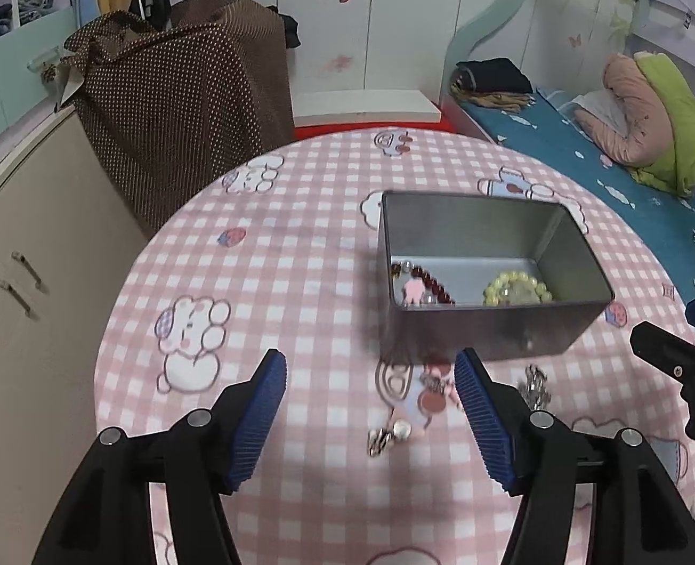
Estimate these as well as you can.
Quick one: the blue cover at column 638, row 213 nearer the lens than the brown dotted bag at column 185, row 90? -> No
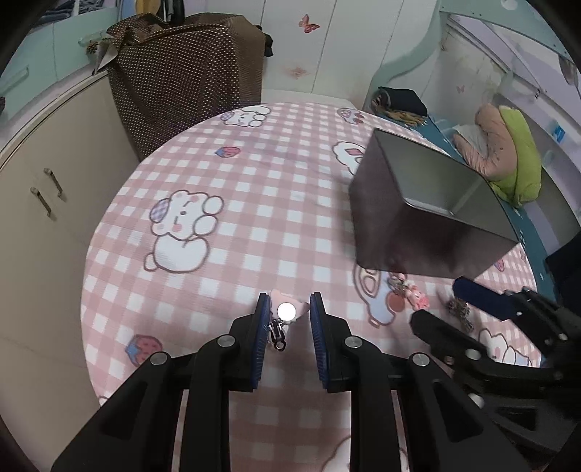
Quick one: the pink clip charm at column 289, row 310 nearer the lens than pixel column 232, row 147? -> Yes
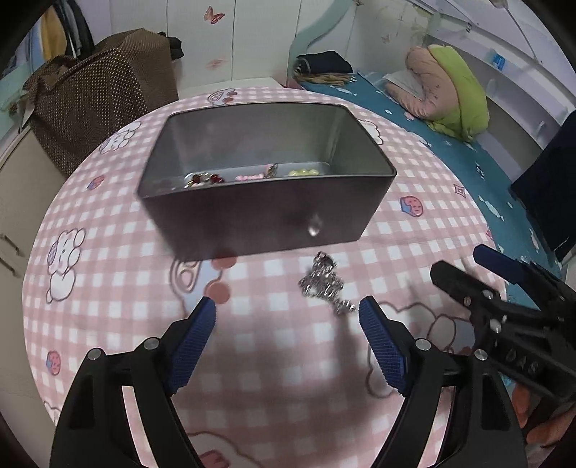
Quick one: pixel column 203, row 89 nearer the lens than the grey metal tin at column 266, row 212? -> No
